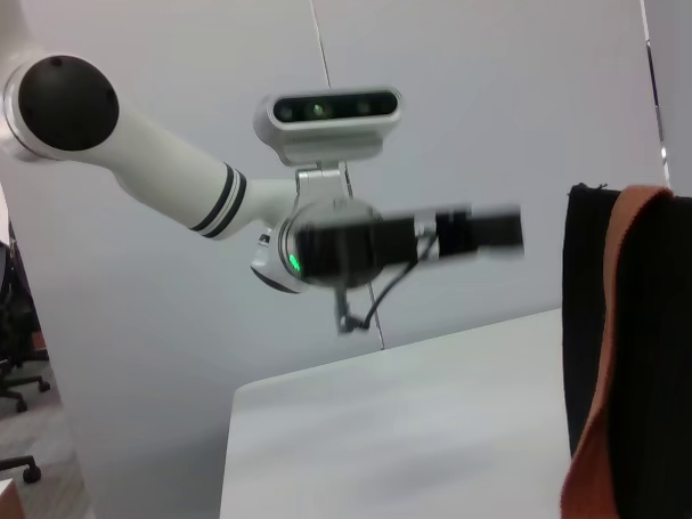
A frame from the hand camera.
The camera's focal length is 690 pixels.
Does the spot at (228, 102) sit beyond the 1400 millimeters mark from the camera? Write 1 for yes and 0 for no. 0
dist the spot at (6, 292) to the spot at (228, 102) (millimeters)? Roughly 3629 millimeters.
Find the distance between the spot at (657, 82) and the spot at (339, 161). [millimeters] Roughly 540 millimeters.
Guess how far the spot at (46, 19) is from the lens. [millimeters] Roughly 800 millimeters.
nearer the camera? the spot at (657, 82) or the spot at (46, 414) The spot at (657, 82).
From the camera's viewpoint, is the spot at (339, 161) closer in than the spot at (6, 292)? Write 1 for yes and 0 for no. 1
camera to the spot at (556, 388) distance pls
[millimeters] Roughly 624 millimeters.
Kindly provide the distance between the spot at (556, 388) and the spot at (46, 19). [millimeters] Roughly 683 millimeters.
